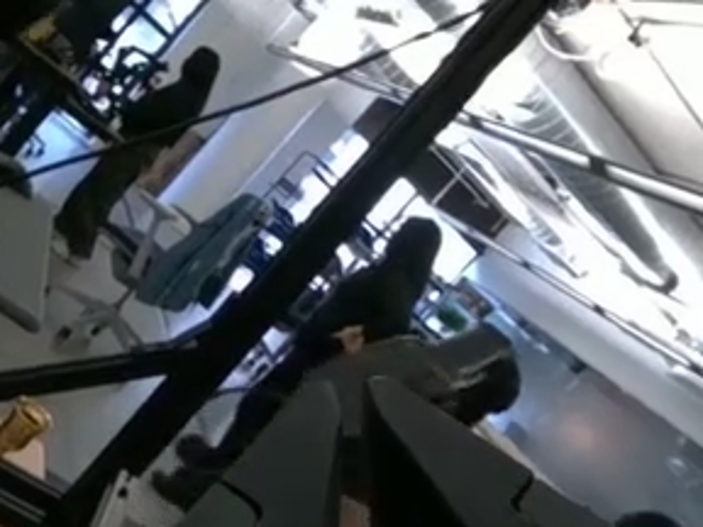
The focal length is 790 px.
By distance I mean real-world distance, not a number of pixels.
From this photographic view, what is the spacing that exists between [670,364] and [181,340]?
531.8cm

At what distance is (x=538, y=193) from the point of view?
17.687 ft

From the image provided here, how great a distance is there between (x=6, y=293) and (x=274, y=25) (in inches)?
169.24

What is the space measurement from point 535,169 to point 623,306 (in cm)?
109.4

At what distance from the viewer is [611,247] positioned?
531.9 cm

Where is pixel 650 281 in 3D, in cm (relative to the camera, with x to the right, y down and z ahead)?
(192.5, 12.1, 536.4)

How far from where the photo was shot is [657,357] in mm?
5480

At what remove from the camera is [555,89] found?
15.509 feet

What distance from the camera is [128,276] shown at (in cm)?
376.3

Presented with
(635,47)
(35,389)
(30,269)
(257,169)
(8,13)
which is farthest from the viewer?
(257,169)

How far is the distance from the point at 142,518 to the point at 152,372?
14.6 centimetres

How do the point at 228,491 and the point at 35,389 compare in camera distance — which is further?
the point at 35,389

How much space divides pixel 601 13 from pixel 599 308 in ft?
6.619

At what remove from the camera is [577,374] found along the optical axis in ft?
17.667

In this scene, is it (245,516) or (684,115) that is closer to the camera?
(245,516)

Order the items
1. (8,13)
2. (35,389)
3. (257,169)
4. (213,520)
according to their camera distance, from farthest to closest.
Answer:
(257,169), (35,389), (8,13), (213,520)

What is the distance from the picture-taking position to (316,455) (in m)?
0.080

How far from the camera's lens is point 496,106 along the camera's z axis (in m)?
5.073

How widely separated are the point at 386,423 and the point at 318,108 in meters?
4.782

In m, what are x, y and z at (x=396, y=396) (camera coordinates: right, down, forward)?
(0.005, 0.017, 0.100)

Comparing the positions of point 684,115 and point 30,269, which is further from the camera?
point 684,115

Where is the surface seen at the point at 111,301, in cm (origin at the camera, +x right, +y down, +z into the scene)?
(-116.1, 18.2, 370.7)

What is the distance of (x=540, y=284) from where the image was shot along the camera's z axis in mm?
5435
